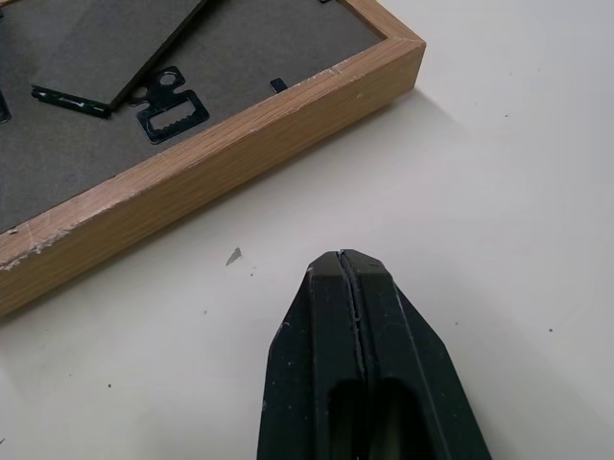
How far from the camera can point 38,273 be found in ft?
0.341

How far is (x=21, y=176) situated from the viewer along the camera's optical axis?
4.34 inches

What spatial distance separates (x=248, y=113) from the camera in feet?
0.386

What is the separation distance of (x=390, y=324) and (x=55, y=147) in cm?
11.3

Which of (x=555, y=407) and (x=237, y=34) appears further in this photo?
(x=237, y=34)

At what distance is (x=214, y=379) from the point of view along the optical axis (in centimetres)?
10.5

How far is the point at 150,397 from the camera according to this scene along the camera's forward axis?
0.104m

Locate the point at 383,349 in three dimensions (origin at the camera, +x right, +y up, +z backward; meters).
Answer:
(0.013, -0.019, -0.061)

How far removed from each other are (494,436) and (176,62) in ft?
0.491

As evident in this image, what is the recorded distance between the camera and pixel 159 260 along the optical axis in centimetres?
12.2

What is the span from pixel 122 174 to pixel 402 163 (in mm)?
92

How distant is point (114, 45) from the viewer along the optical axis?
0.131 metres

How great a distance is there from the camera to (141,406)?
103mm

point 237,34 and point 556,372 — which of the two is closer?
point 556,372

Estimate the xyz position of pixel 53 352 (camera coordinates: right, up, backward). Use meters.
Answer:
(-0.073, -0.036, -0.110)

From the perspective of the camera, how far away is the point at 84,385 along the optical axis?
0.106 meters

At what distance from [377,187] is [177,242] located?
7.0 centimetres

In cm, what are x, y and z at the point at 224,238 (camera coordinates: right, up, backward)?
(-2.6, -0.3, -12.5)

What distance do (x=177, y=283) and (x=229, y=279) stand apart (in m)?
0.016

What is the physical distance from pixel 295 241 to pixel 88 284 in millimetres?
67

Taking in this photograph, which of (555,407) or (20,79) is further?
(20,79)
